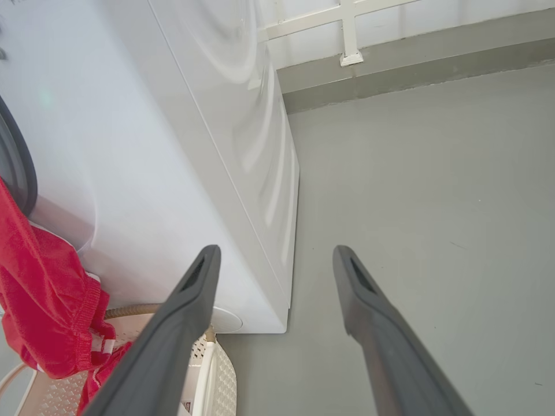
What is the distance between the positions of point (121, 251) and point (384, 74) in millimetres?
827

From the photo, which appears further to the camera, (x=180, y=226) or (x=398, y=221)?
(x=398, y=221)

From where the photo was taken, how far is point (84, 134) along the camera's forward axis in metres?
0.192

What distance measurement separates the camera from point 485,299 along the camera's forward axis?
0.385 meters

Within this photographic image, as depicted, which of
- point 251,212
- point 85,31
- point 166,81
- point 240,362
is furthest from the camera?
point 240,362

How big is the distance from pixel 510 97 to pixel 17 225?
94.4cm

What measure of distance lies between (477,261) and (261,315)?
1.085ft

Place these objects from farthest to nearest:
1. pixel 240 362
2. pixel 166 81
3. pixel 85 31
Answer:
pixel 240 362 > pixel 166 81 > pixel 85 31

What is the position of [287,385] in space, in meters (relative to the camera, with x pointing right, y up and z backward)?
(0.014, -0.239, -0.368)

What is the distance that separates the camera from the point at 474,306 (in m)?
0.383

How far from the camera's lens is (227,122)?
279mm

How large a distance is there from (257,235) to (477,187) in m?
0.439

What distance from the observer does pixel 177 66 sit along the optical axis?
0.202m

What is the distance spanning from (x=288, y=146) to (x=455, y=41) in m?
0.650

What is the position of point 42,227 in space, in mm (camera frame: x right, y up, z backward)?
(-253, -20, -297)

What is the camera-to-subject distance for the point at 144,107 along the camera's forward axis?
0.572 ft

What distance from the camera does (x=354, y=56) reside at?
2.960ft

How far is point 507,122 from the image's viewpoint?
631mm

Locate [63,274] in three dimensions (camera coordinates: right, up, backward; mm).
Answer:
(-225, -69, -287)

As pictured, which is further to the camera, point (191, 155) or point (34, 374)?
point (34, 374)

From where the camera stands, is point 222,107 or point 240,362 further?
point 240,362

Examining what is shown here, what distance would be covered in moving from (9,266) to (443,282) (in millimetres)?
528

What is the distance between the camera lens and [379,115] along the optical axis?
793mm
